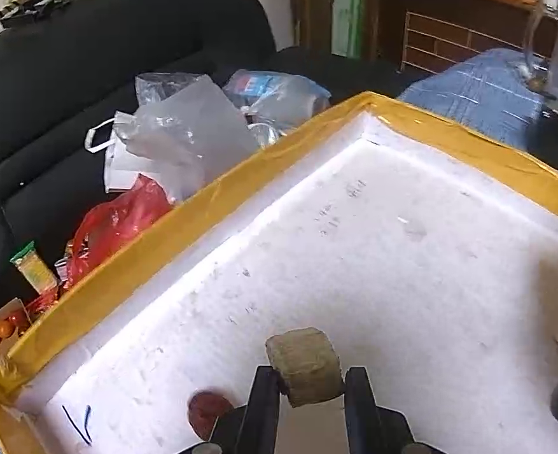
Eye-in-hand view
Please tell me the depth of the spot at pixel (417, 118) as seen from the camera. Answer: approx. 274 millimeters
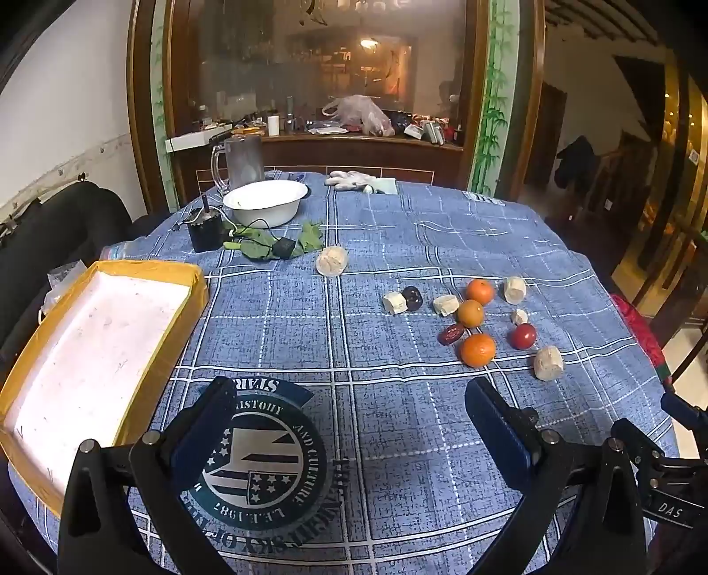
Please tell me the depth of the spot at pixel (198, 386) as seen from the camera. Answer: approx. 216 millimeters
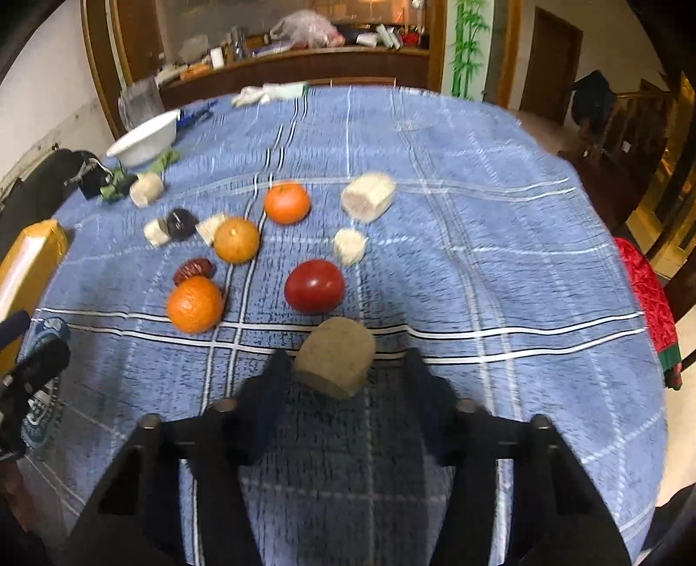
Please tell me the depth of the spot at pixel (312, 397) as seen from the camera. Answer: approx. 124 millimeters
